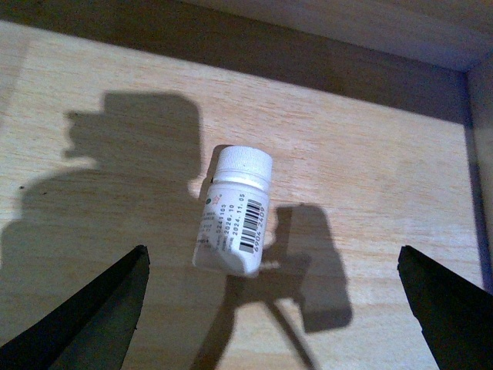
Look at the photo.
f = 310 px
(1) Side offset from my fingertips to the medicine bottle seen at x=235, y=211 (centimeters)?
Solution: Left 1.3 centimeters.
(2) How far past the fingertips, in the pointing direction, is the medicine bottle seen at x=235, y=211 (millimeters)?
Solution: 31 millimeters.
